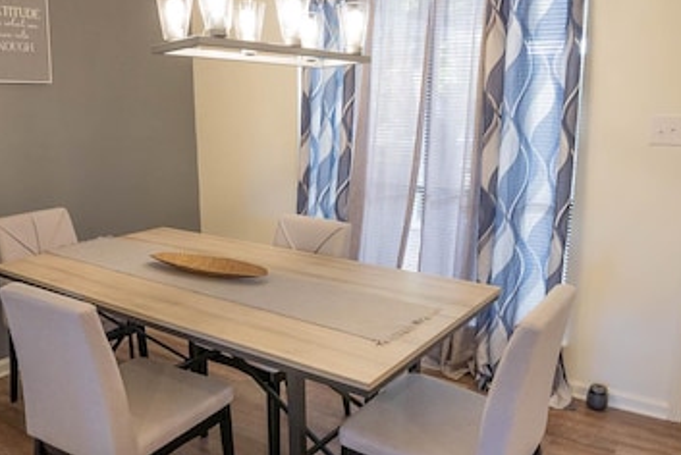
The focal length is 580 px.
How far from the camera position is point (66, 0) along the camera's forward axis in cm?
320

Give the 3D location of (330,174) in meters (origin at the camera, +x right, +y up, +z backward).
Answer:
(-0.06, 0.31, -3.42)

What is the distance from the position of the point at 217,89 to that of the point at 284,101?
592 millimetres

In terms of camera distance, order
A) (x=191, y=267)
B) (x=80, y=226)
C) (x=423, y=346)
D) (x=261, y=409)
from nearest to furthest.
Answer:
(x=423, y=346) < (x=191, y=267) < (x=261, y=409) < (x=80, y=226)

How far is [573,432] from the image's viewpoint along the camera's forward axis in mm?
2633

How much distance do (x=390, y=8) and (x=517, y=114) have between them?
0.91 metres

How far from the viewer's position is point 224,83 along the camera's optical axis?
12.7 ft

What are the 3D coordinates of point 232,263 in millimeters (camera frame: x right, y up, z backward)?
(-443, -145, -2366)

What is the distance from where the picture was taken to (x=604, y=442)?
101 inches

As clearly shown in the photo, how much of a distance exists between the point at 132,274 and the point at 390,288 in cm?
103

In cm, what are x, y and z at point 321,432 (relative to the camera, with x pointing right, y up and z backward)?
(-9, -92, -260)

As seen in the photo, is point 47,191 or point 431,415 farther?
point 47,191

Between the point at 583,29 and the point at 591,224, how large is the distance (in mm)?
891

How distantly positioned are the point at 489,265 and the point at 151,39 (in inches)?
99.3

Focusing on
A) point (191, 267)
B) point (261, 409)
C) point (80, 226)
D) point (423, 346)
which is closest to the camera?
point (423, 346)

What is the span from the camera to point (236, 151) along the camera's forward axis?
3.91 meters

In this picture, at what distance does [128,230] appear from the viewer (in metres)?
3.75

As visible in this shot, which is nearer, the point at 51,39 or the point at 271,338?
the point at 271,338

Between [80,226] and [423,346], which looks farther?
[80,226]

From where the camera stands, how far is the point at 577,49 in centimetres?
261

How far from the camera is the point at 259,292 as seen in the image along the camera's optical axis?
2116mm

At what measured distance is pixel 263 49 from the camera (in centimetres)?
189

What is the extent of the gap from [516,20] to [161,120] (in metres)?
2.32
